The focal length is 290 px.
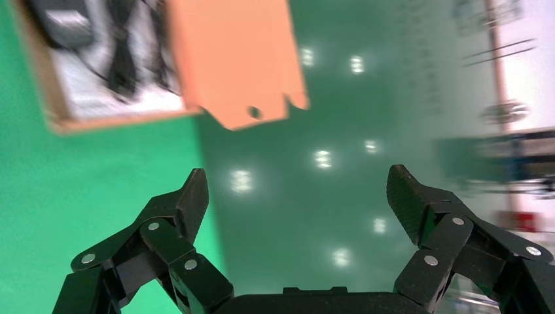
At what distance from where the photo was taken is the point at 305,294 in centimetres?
6.9

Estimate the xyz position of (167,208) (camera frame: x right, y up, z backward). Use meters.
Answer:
(-0.043, -0.019, -0.110)

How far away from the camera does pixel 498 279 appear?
9.2 cm

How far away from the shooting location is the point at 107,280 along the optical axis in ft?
0.280

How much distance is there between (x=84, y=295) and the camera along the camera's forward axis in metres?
0.074

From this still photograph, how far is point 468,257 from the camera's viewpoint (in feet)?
0.321

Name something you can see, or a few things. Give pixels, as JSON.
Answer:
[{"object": "box", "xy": [118, 118]}]

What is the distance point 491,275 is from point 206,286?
9.1 cm

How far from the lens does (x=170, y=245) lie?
9.0cm

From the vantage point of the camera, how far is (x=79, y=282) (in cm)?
7.7

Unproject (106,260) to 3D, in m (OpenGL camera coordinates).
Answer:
(-0.052, -0.030, -0.085)

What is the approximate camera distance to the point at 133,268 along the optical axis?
3.70 inches
